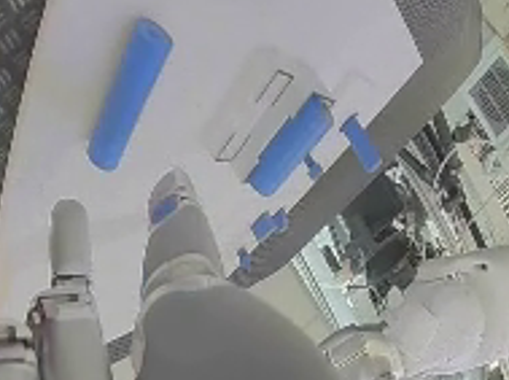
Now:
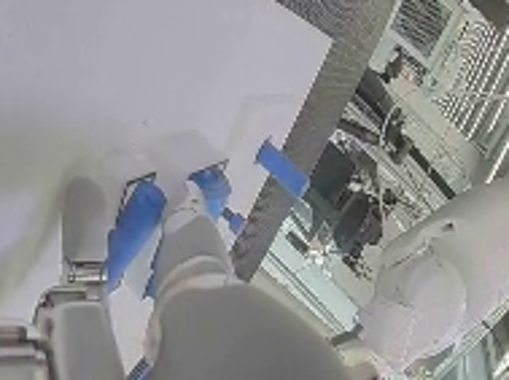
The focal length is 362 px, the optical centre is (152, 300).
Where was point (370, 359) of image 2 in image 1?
[387, 354]
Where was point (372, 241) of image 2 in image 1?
[401, 284]
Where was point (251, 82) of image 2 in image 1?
[359, 54]
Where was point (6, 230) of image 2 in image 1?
[197, 48]
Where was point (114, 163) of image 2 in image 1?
[268, 49]
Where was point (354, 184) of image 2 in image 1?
[398, 223]
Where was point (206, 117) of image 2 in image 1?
[324, 60]
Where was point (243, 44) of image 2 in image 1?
[364, 19]
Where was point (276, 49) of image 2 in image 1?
[381, 39]
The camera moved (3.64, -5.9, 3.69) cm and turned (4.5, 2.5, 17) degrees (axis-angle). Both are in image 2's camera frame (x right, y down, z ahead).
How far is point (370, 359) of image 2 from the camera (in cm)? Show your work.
Match in image 1: (387, 354)
Lens distortion: too large to triangulate
Depth ≈ 37.4 cm
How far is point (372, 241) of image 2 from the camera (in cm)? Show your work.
Match in image 1: (401, 284)
Lens distortion: too large to triangulate
Depth ≈ 168.4 cm
